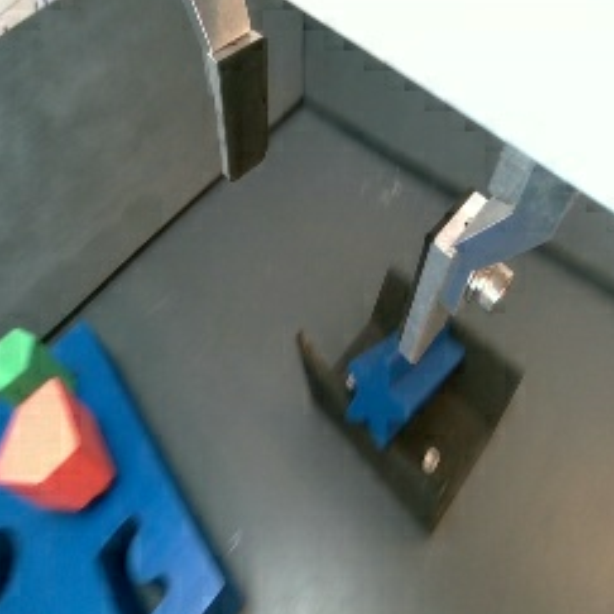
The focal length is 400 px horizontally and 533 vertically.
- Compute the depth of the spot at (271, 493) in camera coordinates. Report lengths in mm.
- Roughly 307 millimeters.
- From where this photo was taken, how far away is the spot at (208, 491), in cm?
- Roughly 31.6 centimeters.
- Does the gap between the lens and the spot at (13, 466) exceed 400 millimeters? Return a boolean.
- False
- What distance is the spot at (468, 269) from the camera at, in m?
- Roughly 0.102 meters.
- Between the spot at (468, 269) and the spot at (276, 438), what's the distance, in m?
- Roughly 0.251 meters.
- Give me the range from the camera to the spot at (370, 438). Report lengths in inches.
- Roughly 10.6 inches.
